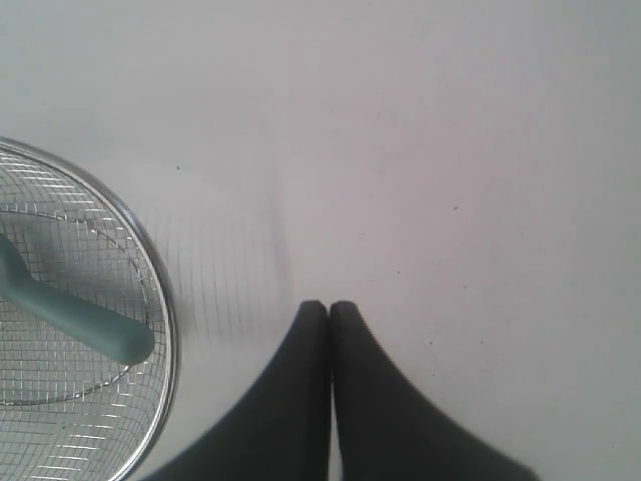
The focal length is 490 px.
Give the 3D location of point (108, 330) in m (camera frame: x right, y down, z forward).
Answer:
(-0.114, 0.060, 0.269)

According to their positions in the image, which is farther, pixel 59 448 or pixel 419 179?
pixel 59 448

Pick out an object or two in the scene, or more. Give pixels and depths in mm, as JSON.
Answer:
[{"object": "peeler handle", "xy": [85, 321], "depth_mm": 272}]

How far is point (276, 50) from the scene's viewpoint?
276 millimetres

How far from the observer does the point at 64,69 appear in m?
0.30

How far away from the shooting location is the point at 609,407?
25.6 cm

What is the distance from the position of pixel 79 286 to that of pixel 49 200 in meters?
0.05

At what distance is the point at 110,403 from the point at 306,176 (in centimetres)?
18.3

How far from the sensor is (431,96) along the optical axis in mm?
263

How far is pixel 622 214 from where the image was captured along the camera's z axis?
251 mm

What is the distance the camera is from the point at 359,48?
268mm

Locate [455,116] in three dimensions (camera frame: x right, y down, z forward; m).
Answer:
(0.072, -0.054, 0.262)

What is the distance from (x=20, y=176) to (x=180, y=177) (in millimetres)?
92

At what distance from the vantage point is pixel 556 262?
257 mm

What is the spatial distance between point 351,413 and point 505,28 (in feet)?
0.78

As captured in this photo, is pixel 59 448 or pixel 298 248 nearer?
pixel 298 248

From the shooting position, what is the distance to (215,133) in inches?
11.20
